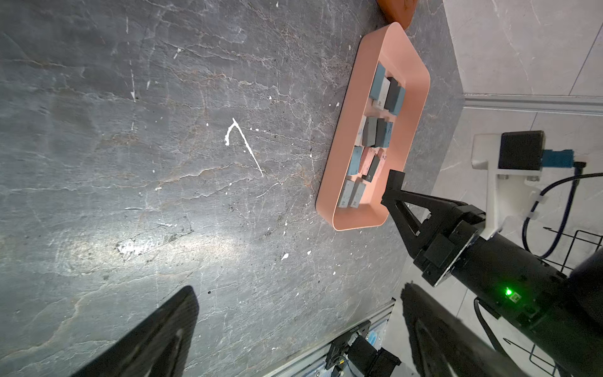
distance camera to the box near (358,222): 14.0 inches.
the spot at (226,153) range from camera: 8.1 inches.
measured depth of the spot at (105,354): 2.4 inches.
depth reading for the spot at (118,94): 5.7 inches.
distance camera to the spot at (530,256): 6.6 inches.
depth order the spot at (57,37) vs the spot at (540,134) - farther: The spot at (540,134).
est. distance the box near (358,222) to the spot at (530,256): 8.1 inches.
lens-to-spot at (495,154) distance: 7.2 inches.
